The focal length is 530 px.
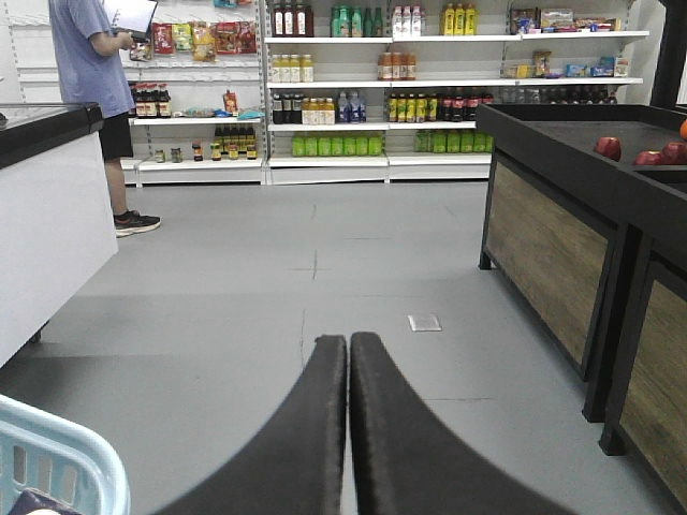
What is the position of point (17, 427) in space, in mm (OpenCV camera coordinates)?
(-243, 141, 403)

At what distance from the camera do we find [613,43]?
13.577 feet

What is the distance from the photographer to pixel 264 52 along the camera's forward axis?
4091 millimetres

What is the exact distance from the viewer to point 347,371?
0.333 ft

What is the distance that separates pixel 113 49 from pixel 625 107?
2408 millimetres

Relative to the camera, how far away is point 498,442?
57.90 inches

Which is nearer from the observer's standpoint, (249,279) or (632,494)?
(632,494)

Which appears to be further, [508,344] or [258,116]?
[258,116]

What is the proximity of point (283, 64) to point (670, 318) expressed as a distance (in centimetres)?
324.5

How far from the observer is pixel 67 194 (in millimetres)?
1566

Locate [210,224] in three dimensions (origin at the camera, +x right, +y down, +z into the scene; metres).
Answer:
(-0.785, -0.094, 3.214)

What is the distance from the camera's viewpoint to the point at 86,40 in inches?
103.62

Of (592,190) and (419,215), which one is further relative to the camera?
(419,215)

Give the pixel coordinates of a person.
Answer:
(102, 97)

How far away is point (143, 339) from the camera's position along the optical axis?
196.5cm

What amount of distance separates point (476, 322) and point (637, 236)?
2.835ft

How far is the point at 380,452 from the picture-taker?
0.074 m

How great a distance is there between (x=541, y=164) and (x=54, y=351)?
1771mm
